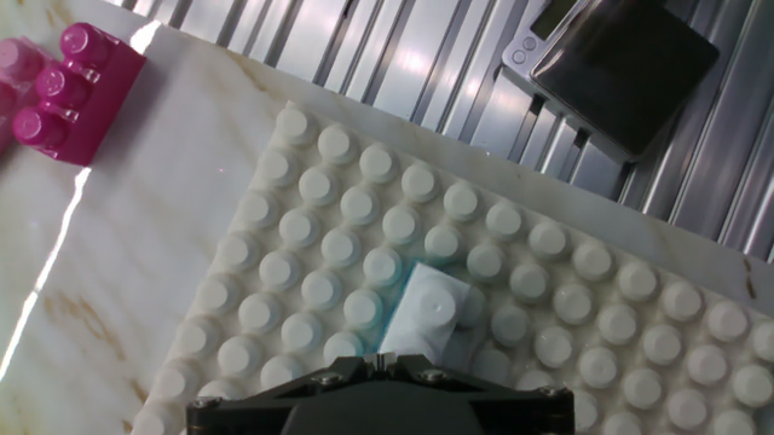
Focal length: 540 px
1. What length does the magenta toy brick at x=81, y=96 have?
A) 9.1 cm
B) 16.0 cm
A)
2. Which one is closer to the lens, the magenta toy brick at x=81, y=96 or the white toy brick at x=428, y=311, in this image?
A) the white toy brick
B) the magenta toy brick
A)
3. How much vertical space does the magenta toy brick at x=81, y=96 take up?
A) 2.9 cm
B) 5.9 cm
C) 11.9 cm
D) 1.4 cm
B)
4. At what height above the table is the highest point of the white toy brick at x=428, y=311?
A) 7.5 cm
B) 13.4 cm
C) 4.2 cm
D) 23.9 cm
B)
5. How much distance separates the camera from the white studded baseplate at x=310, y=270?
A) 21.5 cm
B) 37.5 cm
B)
